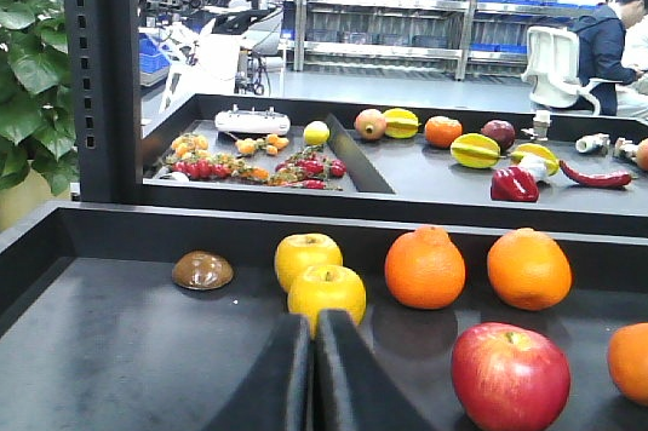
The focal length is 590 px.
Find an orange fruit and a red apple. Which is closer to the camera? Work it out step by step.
Orange fruit: at (425, 270), depth ≈ 69.0 cm
Red apple: at (511, 378), depth ≈ 48.9 cm
Depths: 48.9 < 69.0
Closer: red apple
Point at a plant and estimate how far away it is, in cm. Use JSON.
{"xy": [5, 79], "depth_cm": 207.2}
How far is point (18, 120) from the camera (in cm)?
204.1
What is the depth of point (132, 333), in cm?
61.7
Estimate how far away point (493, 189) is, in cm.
110.0
